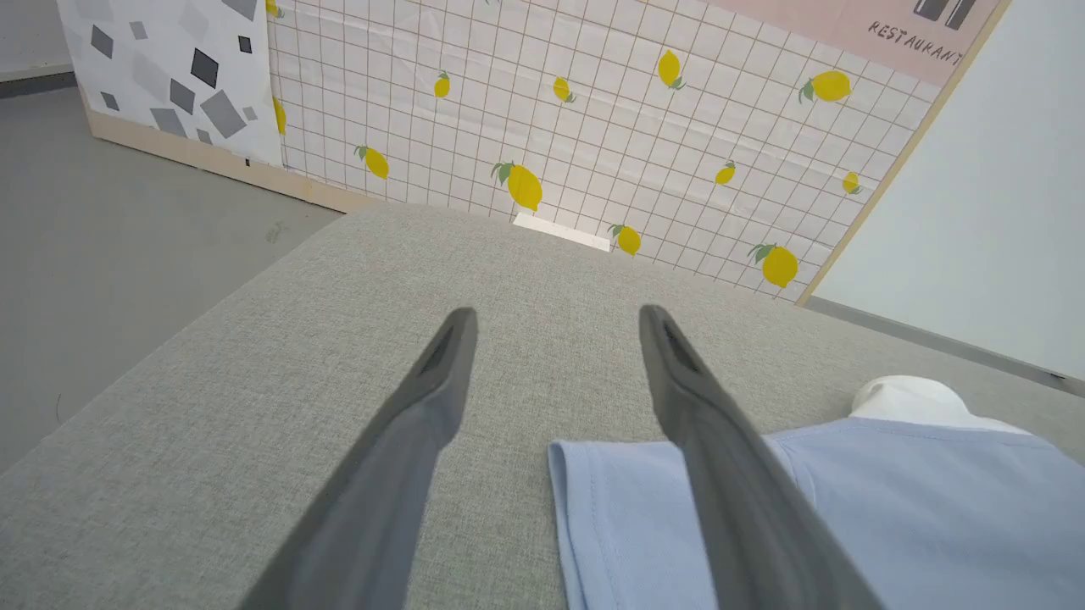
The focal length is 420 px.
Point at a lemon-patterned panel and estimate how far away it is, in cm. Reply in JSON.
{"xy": [592, 128], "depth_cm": 77.9}
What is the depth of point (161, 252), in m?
0.754
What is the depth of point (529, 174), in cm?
84.5
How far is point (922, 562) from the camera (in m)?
0.201
